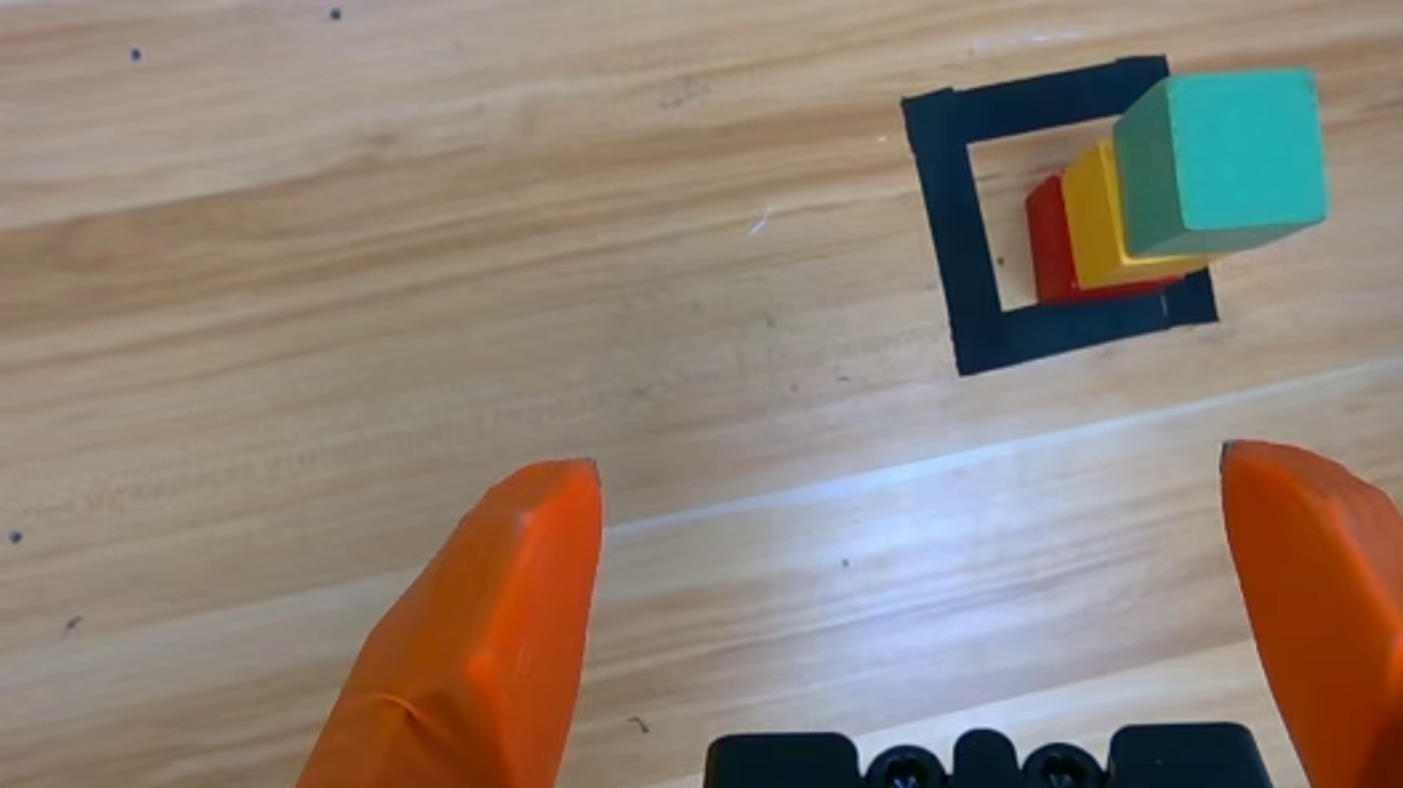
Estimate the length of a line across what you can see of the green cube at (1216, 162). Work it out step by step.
True size ≈ 5.2 cm
Opposite edges: (1121, 172), (1322, 152)
Size in the image = √((1322 − 1121)² + (172 − 152)²) = 202 px
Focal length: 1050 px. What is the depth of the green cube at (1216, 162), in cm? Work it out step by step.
Depth = focal length × true size ÷ size in the image = 1050 × 5.2 ÷ 202 = 27.0 cm
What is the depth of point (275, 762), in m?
0.35
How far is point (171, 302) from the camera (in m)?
0.35
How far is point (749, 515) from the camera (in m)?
0.37
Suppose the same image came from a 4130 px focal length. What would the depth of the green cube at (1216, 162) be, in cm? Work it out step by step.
Depth = focal length × true size ÷ size in the image = 4130 × 5.2 ÷ 202 = 106.3 cm
